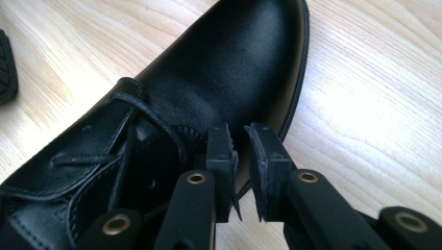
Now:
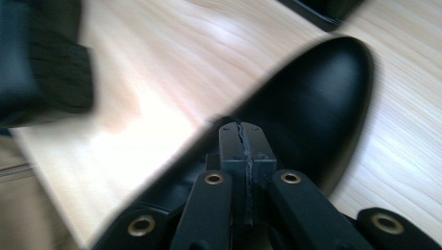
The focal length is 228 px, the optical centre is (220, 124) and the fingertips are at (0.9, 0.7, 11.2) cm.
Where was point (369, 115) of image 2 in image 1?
[306, 64]
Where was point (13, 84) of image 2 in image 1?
out of view
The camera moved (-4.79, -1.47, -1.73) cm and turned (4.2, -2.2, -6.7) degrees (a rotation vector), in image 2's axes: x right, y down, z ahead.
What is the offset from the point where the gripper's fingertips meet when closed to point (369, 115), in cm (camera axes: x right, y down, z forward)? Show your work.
Same point in image 1: (306, 64)
Lens distortion: small
With the camera's turn undone = (306, 64) rotated by (-4.2, 2.2, 6.7) degrees = (320, 92)
Shift in x = 320 − 369 = -49 px
Pixels from centre = 320 − 220 = 100 px
Depth = (focal length × move right − pixels from centre × move ahead) ÷ shift = (228 × (-4.79) − 100 × (-1.73)) ÷ (-49) = (-1092.12 − (-173)) ÷ (-49) = -919.12 ÷ (-49) = 18.8 cm
Right of the camera ≈ 12.5 cm
Down from the camera ≈ -0.8 cm
Offset = (right, down, depth) − fingertips = (12.5, -0.8, 18.8) − (0.9, 0.7, 11.2) = (11.6, -1.5, 7.6) cm
Would closing now pinch that exact spot? no
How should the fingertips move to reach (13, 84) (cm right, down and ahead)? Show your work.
Same point in image 1: out of view, so can't triangulate
Estimated depth ≈ 18.2 cm
Right of the camera ≈ -16.8 cm
Down from the camera ≈ -3.2 cm
Offset = (right, down, depth) − fingertips = (-16.8, -3.2, 18.2) − (0.9, 0.7, 11.2) = (-17.7, -3.9, 7.0) cm
Would closing now pinch that exact spot? no
